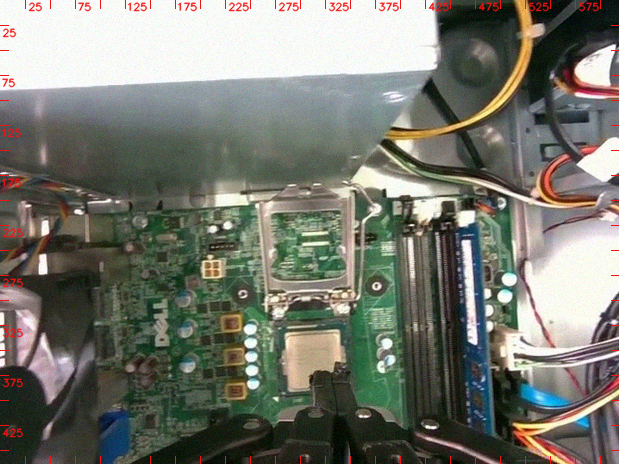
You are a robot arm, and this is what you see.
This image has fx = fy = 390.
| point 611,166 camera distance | 6 in. |
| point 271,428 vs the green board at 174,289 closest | Point 271,428. |
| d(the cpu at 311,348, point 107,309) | 5 in. |
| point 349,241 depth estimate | 8 in. |
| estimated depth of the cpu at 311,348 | 8 in. |
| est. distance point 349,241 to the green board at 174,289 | 4 in. |
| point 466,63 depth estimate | 9 in. |
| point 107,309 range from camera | 8 in. |
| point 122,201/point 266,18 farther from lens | Point 122,201. |
